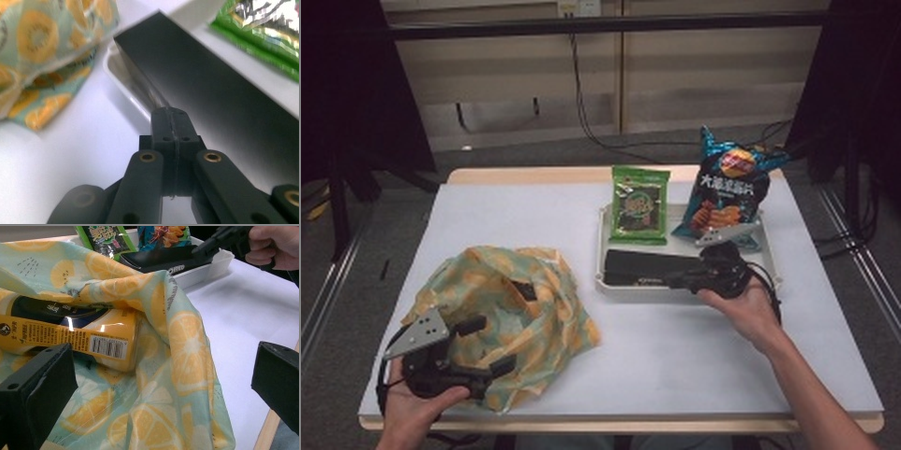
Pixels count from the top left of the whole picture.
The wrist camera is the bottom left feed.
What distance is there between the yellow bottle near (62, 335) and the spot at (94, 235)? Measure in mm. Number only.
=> 278
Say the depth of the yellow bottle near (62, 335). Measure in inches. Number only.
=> 7
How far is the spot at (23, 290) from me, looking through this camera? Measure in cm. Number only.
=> 16
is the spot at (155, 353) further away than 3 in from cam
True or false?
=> true
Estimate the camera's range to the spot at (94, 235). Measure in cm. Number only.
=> 38
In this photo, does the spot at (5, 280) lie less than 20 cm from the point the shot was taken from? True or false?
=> true
